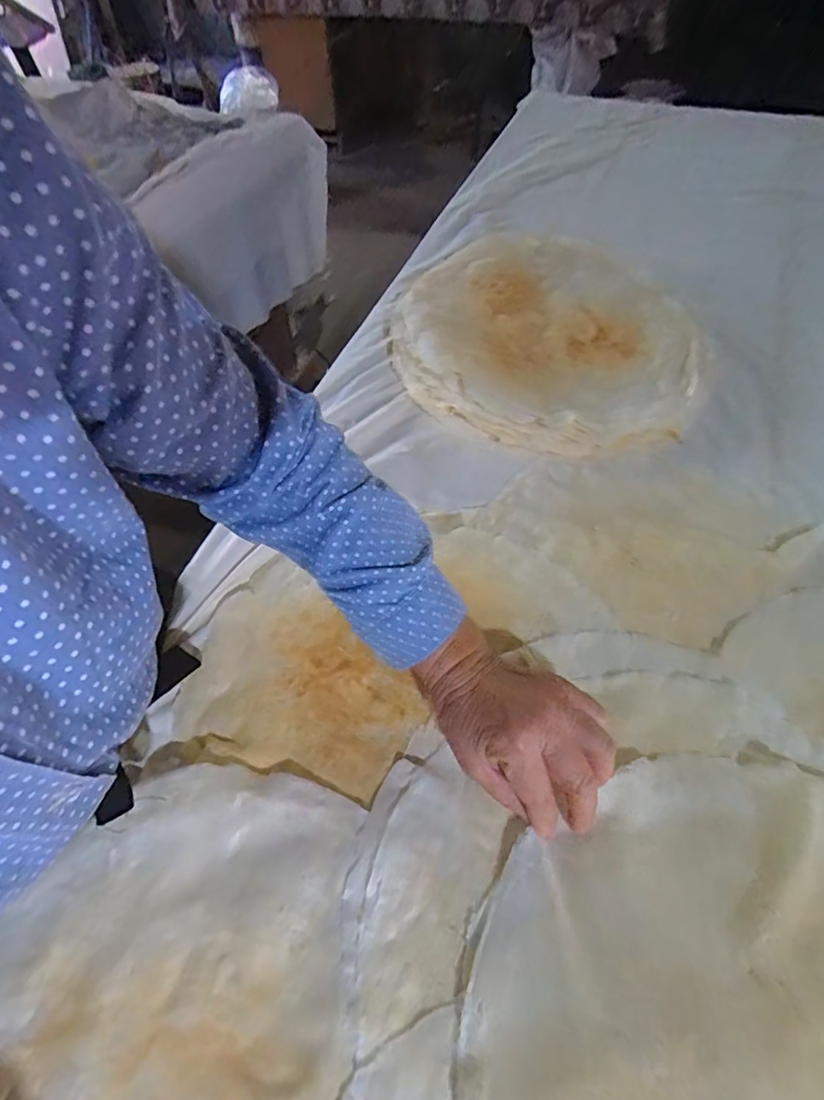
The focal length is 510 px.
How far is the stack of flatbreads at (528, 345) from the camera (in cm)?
64.6
